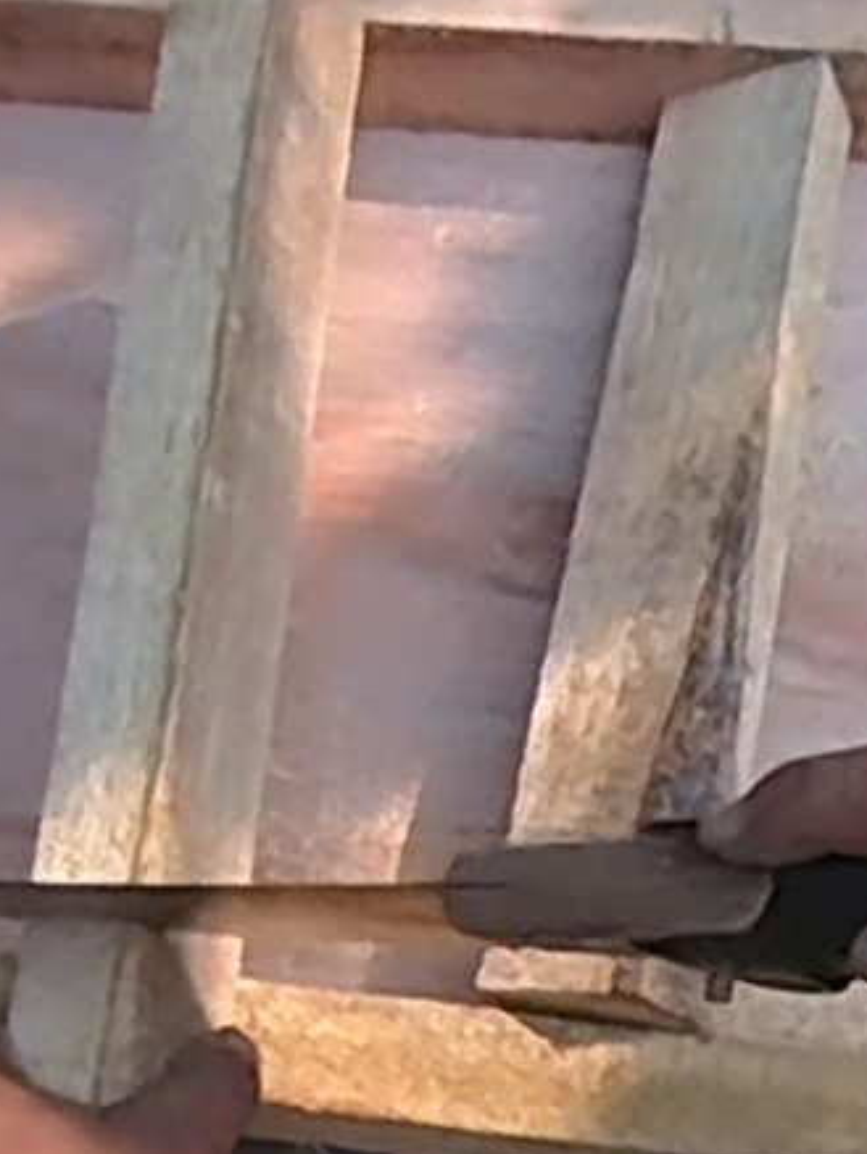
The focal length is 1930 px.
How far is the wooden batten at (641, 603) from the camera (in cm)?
59.9
